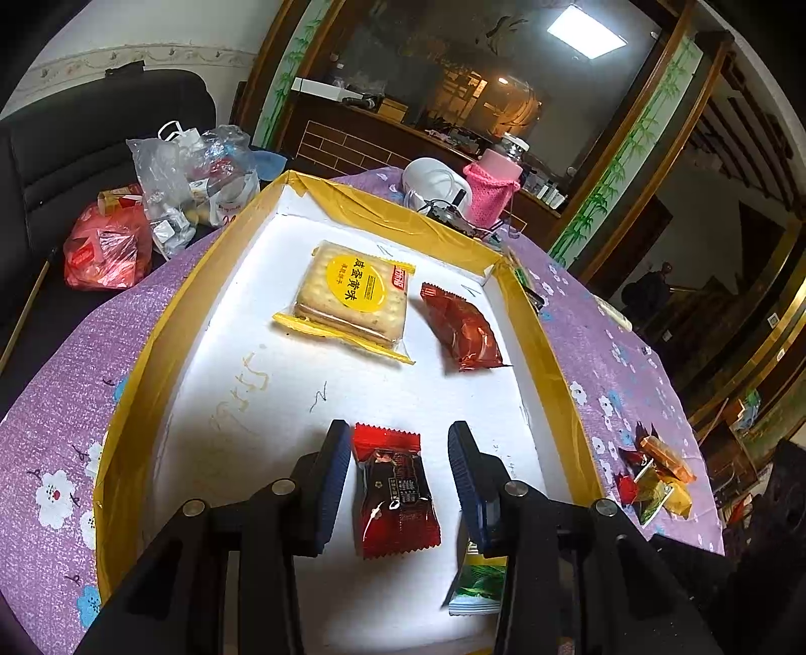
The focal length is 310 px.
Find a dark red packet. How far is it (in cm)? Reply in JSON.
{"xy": [461, 328], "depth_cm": 20.5}
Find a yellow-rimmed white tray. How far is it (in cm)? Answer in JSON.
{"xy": [151, 353], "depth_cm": 8.7}
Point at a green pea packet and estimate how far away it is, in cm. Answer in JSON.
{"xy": [479, 585], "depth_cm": 10.7}
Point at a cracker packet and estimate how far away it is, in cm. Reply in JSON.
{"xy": [353, 298], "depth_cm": 18.5}
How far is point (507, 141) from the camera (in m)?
0.381
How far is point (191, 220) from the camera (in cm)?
64.3
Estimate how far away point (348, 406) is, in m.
0.158
